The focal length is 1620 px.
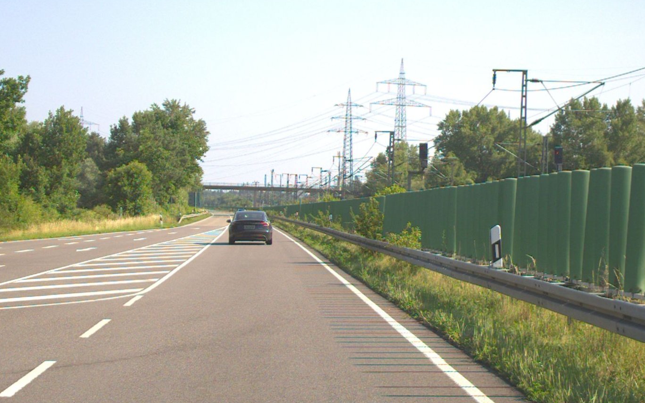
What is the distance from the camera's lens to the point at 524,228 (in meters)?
22.5

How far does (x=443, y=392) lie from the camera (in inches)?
529

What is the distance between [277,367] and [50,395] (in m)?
2.96

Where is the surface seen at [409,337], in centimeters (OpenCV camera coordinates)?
(103, 160, 1924)

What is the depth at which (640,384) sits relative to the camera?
1344 cm

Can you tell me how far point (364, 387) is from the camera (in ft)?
45.4

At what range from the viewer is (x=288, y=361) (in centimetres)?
1602

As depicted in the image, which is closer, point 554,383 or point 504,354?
point 554,383

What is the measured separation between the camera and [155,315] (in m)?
22.4

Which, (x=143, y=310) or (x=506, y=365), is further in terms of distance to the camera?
(x=143, y=310)

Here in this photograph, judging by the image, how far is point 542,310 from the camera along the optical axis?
2008cm

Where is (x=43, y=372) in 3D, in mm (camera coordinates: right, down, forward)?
(-2561, 1561, 14772)

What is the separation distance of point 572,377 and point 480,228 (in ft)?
45.2

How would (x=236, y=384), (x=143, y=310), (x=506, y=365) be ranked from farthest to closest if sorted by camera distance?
(x=143, y=310) → (x=506, y=365) → (x=236, y=384)

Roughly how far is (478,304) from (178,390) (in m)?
9.89

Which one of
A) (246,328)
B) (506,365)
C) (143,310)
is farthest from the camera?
(143,310)

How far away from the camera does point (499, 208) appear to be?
24.8 metres

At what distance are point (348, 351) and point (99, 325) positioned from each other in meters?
4.42

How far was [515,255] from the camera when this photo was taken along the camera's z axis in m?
21.3

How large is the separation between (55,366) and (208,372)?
153cm

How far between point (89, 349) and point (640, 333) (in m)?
6.32

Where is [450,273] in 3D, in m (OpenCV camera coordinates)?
(2.43, 1.37, 30.78)

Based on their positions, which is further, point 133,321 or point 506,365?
point 133,321
